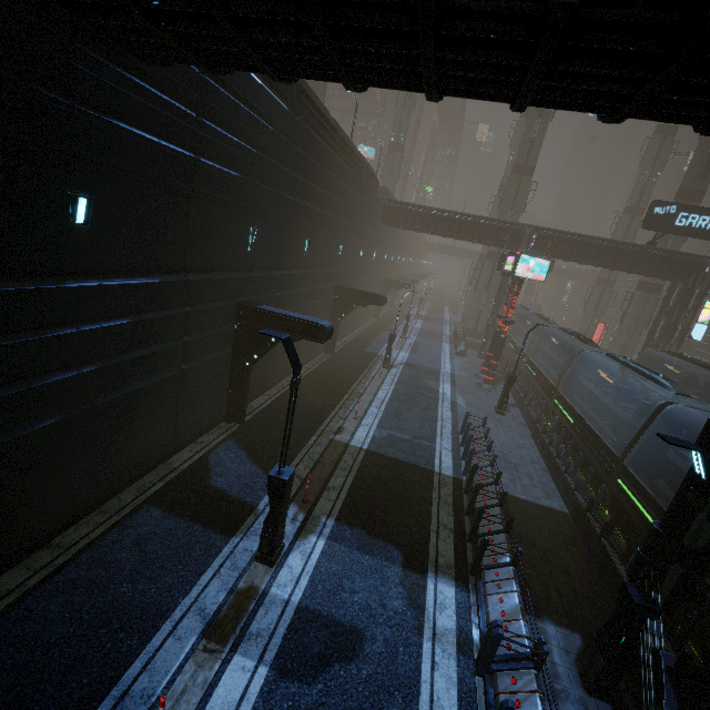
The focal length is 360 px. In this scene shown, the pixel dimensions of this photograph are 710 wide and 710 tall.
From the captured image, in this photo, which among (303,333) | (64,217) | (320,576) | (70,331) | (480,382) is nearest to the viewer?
(64,217)

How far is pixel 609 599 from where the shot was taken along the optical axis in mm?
9680

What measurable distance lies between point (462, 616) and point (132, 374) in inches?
394

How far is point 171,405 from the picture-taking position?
11211mm

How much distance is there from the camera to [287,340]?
7.34 metres

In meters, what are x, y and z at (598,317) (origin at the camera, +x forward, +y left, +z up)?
(48.22, -33.08, 5.05)

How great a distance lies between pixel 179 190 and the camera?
365 inches

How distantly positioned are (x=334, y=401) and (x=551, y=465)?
34.0 ft

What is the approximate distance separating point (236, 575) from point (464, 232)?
30544 millimetres

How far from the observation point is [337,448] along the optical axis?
46.2 ft

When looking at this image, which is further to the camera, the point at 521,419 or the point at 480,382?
the point at 480,382

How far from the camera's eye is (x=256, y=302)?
14.4 metres

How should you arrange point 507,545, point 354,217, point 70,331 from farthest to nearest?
point 354,217 → point 507,545 → point 70,331

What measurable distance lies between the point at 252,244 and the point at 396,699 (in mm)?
13175

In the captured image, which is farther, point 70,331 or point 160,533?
point 160,533

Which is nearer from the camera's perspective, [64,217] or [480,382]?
[64,217]

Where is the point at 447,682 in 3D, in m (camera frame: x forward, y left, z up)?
(6.96, -1.82, -6.43)

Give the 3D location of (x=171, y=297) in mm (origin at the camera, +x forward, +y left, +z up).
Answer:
(9711, 5022, 1563)

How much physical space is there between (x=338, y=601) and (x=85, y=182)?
10336mm

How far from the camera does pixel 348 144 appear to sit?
2109 cm

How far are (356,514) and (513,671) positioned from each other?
5.14 m

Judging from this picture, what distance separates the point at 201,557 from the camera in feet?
27.8

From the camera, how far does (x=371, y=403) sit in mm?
18984
